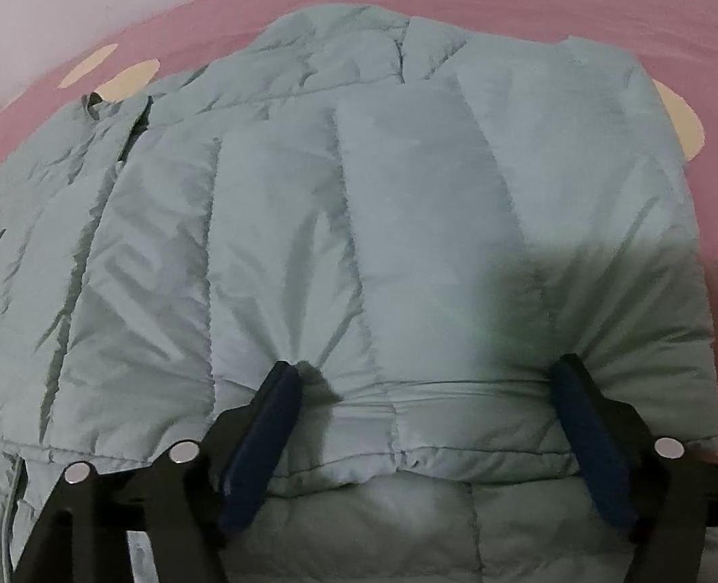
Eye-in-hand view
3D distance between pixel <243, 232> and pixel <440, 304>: 3 inches
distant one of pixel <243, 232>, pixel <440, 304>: Pixel <243, 232>
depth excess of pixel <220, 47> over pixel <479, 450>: 9 inches
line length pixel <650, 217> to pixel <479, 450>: 4 inches
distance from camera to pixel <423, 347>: 4 inches
